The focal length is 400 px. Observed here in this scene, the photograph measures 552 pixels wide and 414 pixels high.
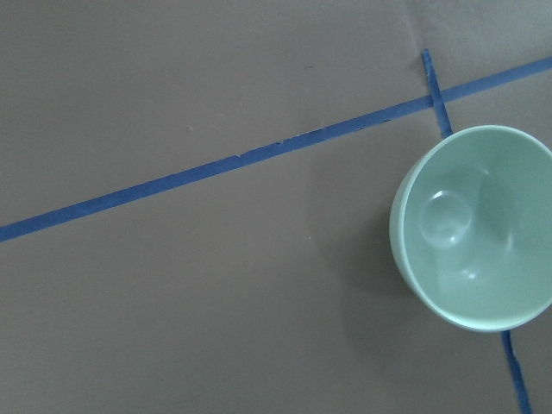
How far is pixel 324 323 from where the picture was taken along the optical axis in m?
0.278

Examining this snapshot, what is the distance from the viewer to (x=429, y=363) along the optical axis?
29.6cm

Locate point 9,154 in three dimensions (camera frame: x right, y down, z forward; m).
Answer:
(-0.166, -0.034, 0.248)

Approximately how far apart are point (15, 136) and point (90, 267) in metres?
0.094

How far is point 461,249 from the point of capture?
0.962 ft

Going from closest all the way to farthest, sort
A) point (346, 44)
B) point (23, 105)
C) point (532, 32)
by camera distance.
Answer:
point (23, 105) → point (346, 44) → point (532, 32)

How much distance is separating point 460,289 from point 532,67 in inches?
7.10

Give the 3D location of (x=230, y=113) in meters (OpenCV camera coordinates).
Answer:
(-0.031, -0.065, 0.270)

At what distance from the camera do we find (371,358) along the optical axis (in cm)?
28.3

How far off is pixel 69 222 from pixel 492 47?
0.324 m

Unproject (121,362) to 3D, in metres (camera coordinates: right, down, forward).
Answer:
(-0.100, 0.099, 0.258)

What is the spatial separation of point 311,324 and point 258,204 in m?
0.091

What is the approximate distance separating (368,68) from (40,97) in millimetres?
218

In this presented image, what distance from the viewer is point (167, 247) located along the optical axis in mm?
262

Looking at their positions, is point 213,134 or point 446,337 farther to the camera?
point 446,337

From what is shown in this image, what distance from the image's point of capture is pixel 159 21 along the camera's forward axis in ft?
0.864

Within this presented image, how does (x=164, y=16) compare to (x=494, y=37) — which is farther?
(x=494, y=37)

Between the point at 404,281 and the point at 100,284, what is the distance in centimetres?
20.8

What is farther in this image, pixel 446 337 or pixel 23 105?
pixel 446 337

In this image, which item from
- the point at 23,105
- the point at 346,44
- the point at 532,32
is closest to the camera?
the point at 23,105

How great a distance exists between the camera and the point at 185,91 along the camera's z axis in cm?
26.6

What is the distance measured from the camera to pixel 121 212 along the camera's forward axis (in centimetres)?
25.8

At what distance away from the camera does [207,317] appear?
0.266 m
